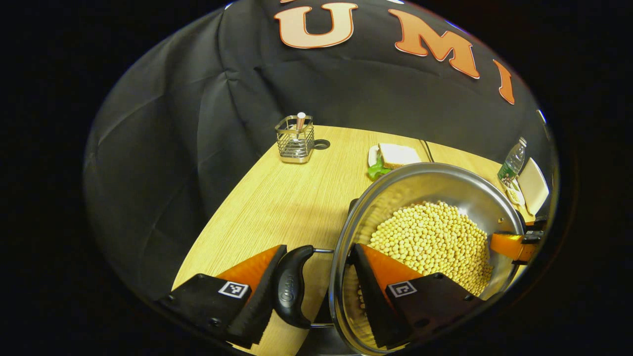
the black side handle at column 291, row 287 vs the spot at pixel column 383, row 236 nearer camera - The black side handle at column 291, row 287
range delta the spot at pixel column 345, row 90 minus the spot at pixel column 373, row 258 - 14.6 in
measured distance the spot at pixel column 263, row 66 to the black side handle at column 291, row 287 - 28.3 in
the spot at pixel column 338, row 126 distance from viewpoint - 23.5 in
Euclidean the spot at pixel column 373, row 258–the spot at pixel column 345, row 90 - 22.0 in
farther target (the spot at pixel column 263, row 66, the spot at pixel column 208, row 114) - The spot at pixel column 208, row 114
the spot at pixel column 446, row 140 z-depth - 18.5 in
